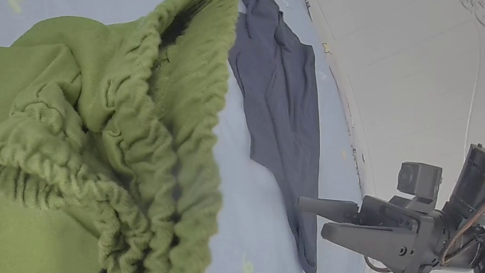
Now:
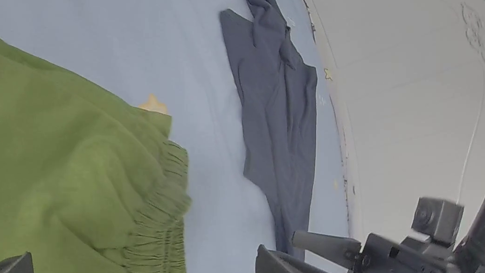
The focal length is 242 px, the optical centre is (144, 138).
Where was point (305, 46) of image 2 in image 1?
[300, 25]
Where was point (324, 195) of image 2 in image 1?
[332, 166]
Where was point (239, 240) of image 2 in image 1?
[251, 216]
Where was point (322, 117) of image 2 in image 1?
[324, 92]
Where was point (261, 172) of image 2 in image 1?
[266, 153]
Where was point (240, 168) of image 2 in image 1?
[246, 153]
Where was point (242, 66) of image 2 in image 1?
[240, 59]
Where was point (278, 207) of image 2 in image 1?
[285, 183]
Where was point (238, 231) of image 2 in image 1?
[250, 208]
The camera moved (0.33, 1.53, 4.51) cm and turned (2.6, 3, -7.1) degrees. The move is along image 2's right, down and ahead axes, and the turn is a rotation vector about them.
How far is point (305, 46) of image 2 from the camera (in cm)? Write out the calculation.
Same point in image 1: (300, 25)
Lens distortion: too large to triangulate
Estimated depth: about 64.0 cm
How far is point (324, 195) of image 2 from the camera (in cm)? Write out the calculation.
Same point in image 1: (332, 166)
Lens distortion: too large to triangulate
Estimated depth: about 48.2 cm
